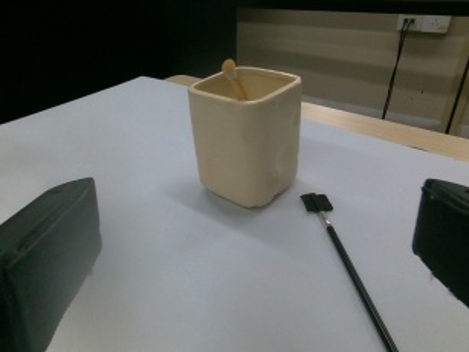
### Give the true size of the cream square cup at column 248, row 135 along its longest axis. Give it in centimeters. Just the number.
13.7

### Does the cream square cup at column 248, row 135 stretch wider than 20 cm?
nope

